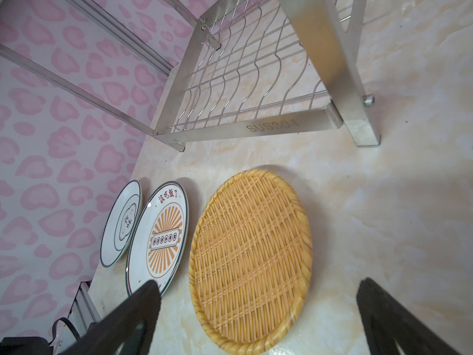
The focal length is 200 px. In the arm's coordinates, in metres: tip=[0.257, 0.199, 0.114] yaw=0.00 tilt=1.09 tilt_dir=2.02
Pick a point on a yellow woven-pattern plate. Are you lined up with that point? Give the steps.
Yellow woven-pattern plate: at (251, 245)
Where the gripper would land if it went straight down: (339, 289)
Error right in the image: about -0.091 m
Error up in the image: about 0.041 m
Image right, in the arm's axes = (cos(yaw), sin(yaw)) = (cos(0.00), sin(0.00)) = (1.000, 0.000)
Image up, in the arm's axes = (-sin(yaw), cos(yaw)) = (0.000, 1.000)
Move = error right * image right + error up * image up = -0.091 * (1.000, 0.000) + 0.041 * (0.000, 1.000) = (-0.091, 0.041) m
Target = tip + move = (0.257, 0.199) + (-0.091, 0.041) = (0.166, 0.240) m
Length of the move = sqrt((-0.091)^2 + 0.041^2) = 0.100 m
Lined up (within 0.02 m)? 0.100 >= 0.02, so no
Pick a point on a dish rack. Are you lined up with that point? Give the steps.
Dish rack: at (277, 82)
Where the gripper would land if it went straight down: (339, 289)
Error right in the image: about -0.048 m
Error up in the image: about 0.266 m
Image right, in the arm's axes = (cos(yaw), sin(yaw)) = (cos(0.00), sin(0.00)) = (1.000, 0.000)
Image up, in the arm's axes = (-sin(yaw), cos(yaw)) = (0.000, 1.000)
Move = error right * image right + error up * image up = -0.048 * (1.000, 0.000) + 0.266 * (0.000, 1.000) = (-0.048, 0.266) m
Target = tip + move = (0.257, 0.199) + (-0.048, 0.266) = (0.209, 0.465) m
Length of the move = sqrt((-0.048)^2 + 0.266^2) = 0.270 m
Lined up (within 0.02 m)? 0.270 >= 0.02, so no
